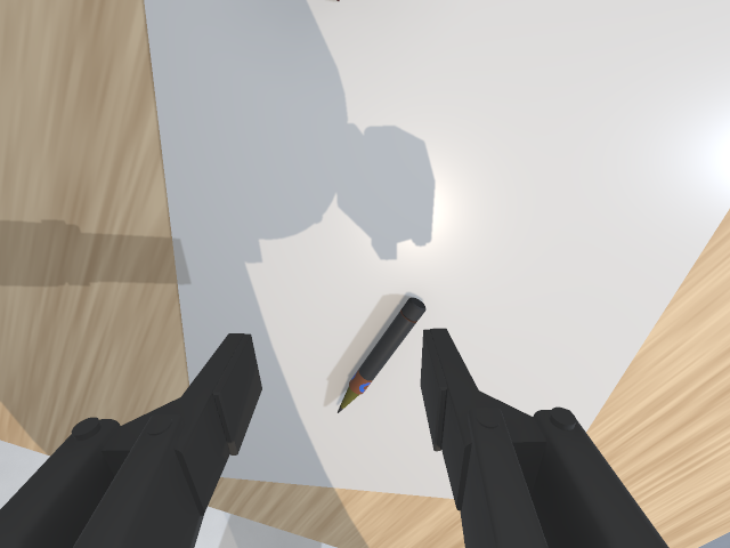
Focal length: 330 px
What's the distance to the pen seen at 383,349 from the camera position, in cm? 17.5
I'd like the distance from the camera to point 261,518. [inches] 10.3
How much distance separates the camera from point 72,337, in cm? 18.5
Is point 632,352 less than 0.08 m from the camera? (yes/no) no
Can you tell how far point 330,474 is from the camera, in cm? 23.6
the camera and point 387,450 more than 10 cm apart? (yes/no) yes
